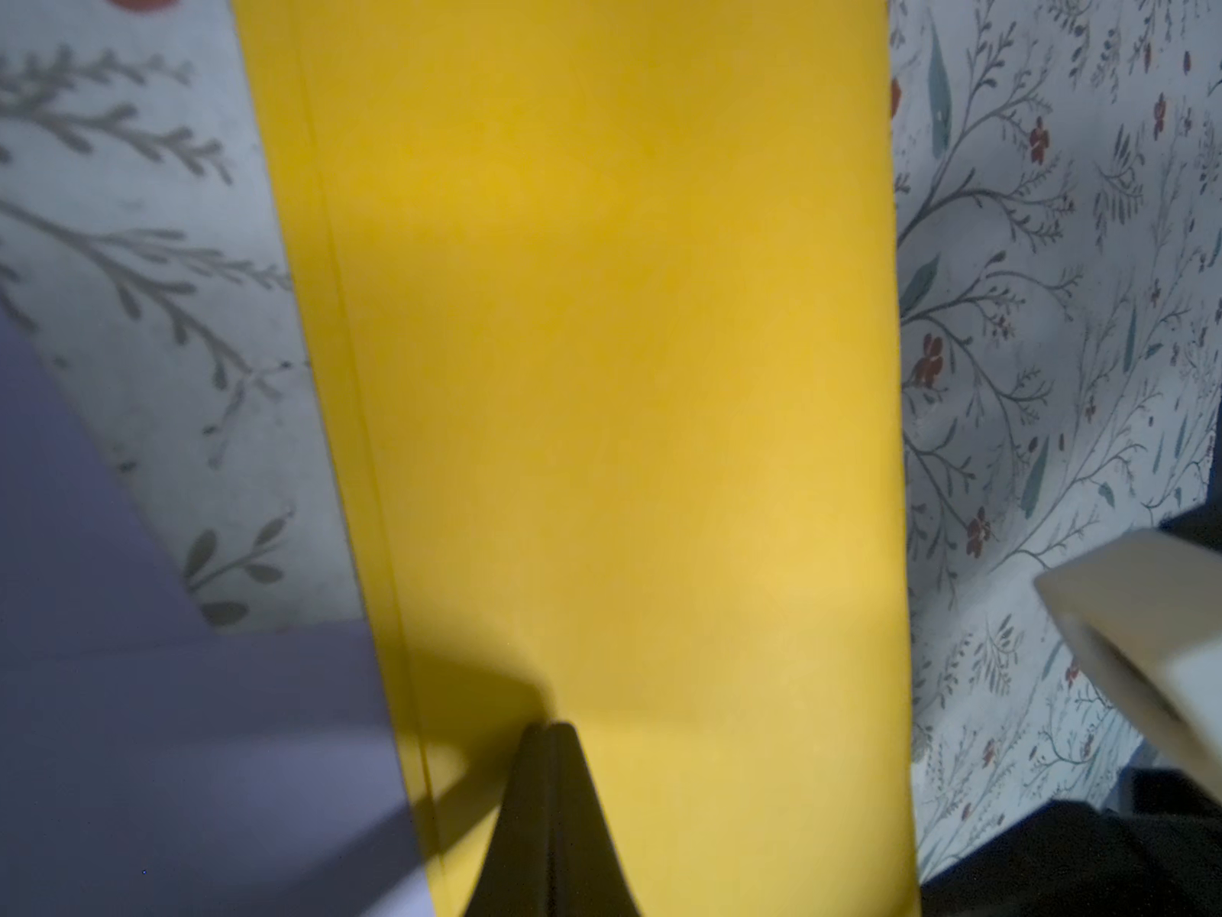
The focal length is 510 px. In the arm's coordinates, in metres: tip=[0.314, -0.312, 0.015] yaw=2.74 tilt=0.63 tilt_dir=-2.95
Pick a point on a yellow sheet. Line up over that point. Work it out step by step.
Yellow sheet: pixel (582, 192)
Going straight down, the gripper lands at: (535, 737)
Offset right in the picture ≈ 0.004 m
Offset up in the picture ≈ 0.090 m
Picture right, in the arm's axes = (cos(yaw), sin(yaw)) = (cos(2.74), sin(2.74)) = (-0.920, 0.391)
Picture up, in the arm's axes = (-sin(yaw), cos(yaw)) = (-0.391, -0.920)
Move = offset right × picture right + offset up × picture up = 0.004 × (-0.920, 0.391) + 0.090 × (-0.391, -0.920) = (-0.039, -0.081) m
Target = tip + move = (0.314, -0.312) + (-0.039, -0.081) = (0.275, -0.393) m
Distance to move = √((-0.039)² + (-0.081)²) = 0.090 m
Lined up before moving (within 0.02 m)? 0.090 ≥ 0.02, so no
